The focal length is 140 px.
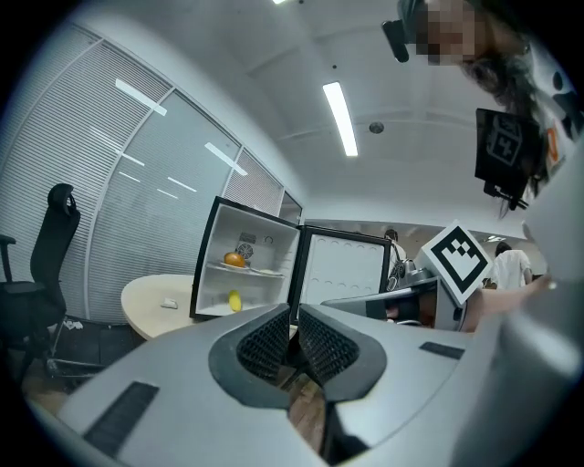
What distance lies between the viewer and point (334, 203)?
2964mm

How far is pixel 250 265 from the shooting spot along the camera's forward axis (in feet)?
2.34

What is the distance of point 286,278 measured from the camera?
2.078 ft

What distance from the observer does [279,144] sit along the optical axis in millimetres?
2340

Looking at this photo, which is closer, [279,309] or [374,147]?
[279,309]

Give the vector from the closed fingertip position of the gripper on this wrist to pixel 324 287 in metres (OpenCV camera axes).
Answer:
(0.123, 0.177, 0.450)

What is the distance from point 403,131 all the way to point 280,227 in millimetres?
2899

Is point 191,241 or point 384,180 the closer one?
point 191,241

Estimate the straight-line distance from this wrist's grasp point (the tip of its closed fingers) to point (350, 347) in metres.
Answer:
0.06

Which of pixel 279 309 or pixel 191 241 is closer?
pixel 279 309

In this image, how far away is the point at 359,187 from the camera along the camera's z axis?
108.85 inches

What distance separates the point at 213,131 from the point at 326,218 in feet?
8.33

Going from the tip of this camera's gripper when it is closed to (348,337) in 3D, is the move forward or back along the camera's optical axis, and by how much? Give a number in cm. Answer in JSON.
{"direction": "back", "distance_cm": 5.5}

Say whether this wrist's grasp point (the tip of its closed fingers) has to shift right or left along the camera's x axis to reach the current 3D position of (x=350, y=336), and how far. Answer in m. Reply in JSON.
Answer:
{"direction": "right", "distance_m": 0.020}

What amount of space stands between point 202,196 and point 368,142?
294.4 cm

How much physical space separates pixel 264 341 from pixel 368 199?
3091 mm

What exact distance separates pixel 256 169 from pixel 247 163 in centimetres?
18.9

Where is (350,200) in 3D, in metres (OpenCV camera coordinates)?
(1.232, -0.736, 2.799)

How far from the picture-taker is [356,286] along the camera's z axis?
21.26 inches

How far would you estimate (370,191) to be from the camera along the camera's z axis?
2.62 meters

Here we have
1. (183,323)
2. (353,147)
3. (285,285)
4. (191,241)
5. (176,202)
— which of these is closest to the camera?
(183,323)

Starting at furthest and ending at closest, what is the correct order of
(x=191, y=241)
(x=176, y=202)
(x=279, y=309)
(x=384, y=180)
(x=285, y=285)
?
(x=384, y=180) → (x=191, y=241) → (x=176, y=202) → (x=285, y=285) → (x=279, y=309)

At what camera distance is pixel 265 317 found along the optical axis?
81mm

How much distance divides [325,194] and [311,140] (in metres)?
1.23

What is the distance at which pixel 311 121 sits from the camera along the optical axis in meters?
2.09

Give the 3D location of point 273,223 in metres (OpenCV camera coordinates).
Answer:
(-0.090, -0.045, 0.599)

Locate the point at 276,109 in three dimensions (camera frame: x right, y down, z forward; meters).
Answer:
(-0.317, -2.242, 1.968)
